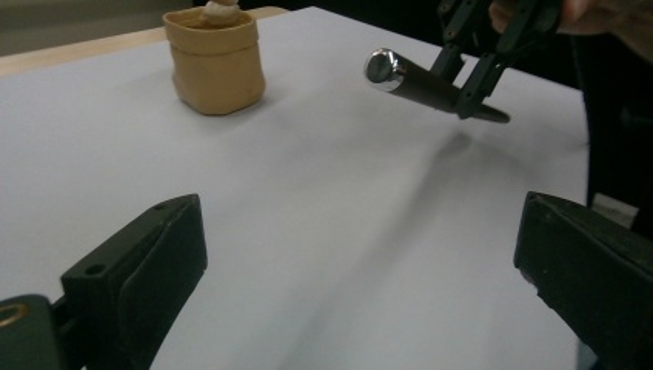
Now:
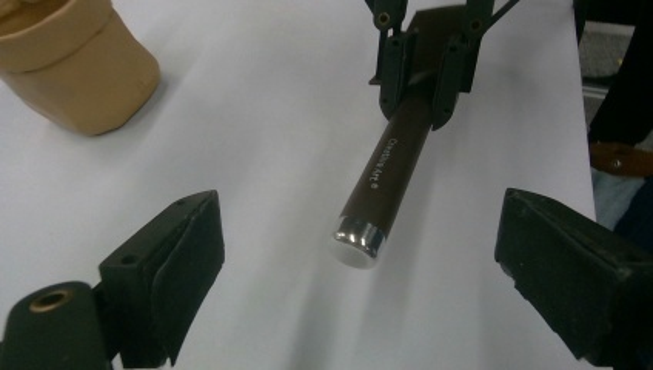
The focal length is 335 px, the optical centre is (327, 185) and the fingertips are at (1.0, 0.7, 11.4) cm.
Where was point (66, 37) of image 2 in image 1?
[227, 43]
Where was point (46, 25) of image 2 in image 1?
[220, 32]
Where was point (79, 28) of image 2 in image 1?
[236, 41]
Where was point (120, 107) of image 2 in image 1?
[231, 101]
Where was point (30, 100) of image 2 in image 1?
[179, 74]
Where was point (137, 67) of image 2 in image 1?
[254, 81]
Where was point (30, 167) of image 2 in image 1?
[153, 118]
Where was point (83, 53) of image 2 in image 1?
[231, 56]
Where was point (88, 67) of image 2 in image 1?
[228, 66]
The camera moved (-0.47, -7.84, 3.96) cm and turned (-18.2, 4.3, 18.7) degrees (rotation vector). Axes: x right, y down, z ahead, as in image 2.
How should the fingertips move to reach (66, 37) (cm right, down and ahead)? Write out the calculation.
Same point in image 1: (227, 43)
Lens distortion: small
Without the rotation = (227, 43) rotated by (18.2, -4.3, -18.7) degrees = (105, -55)
Parallax in y = -55 - 37 = -92 px
Pixels from centre = -55 - 185 = -240 px
Depth = (focal length * move down - pixels from centre * move ahead) / parallax = (335 * (-7.84) - (-240) * 3.96) / (-92) = (-2626.4 - (-950.4)) / (-92) = -1676 / (-92) = 18.2 cm
Right of the camera: about -14.3 cm
Down from the camera: about -8.2 cm
From the fingertips = (right, down, depth) - fingertips = (-14.3, -8.2, 18.2) - (1.0, 0.7, 11.4) = (-15.3, -8.9, 6.8) cm
Between the fingers? no
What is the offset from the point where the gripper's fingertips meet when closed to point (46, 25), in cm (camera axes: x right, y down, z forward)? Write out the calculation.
Same point in image 1: (220, 32)
Lens distortion: small
Without the rotation = (220, 32) rotated by (18.2, -4.3, -18.7) degrees = (90, -68)
Parallax in y = -68 - 25 = -93 px
Pixels from centre = -68 - 185 = -253 px
Depth = (focal length * move down - pixels from centre * move ahead) / parallax = (335 * (-7.84) - (-253) * 3.96) / (-93) = (-2626.4 - (-1001.88)) / (-93) = -1624.52 / (-93) = 17.5 cm
Right of the camera = (x - centre x) * depth / focal length = (46 - 327) * 17.5 / 335 = -14.7 cm
Down from the camera = (y - centre y) * depth / focal length = (25 - 185) * 17.5 / 335 = -8.4 cm
From the fingertips = (right, down, depth) - fingertips = (-14.7, -8.4, 17.5) - (1.0, 0.7, 11.4) = (-15.7, -9.1, 6.1) cm
Between the fingers? no
